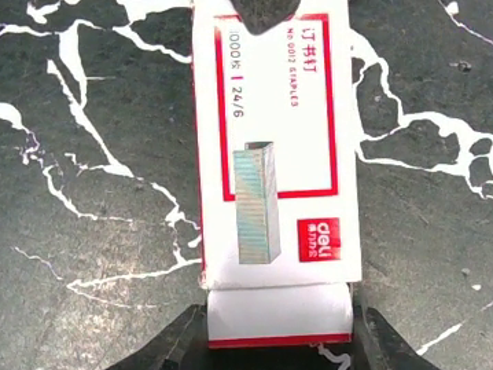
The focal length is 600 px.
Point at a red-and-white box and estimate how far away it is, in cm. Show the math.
Location: (272, 77)
Edge pixels: (200, 164), (355, 158)
Size in the image = √((355 − 200)² + (164 − 158)²) = 155 px
Actual size ≈ 3.7 cm
Distance from the camera = focal length × actual size / size in the image = 600 × 3.7 / 155 = 14.3 cm
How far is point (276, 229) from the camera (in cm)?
14.0
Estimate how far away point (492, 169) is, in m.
0.159
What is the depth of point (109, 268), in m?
0.153
